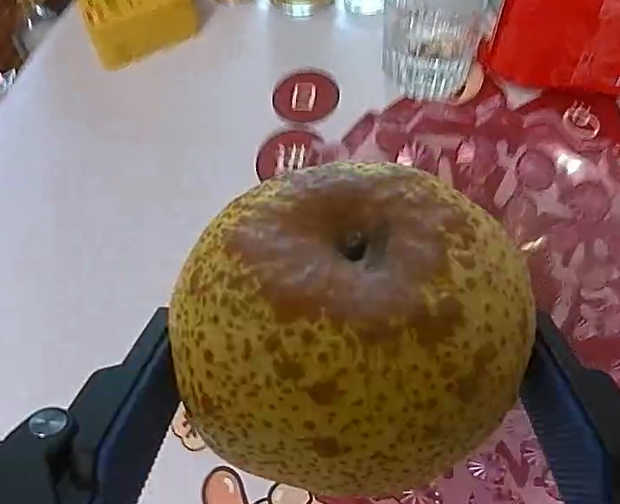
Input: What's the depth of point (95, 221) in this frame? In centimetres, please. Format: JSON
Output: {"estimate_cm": 38.3}
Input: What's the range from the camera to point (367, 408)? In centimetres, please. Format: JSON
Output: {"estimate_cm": 7.7}
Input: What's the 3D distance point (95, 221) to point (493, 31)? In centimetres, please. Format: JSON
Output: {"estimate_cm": 35.8}
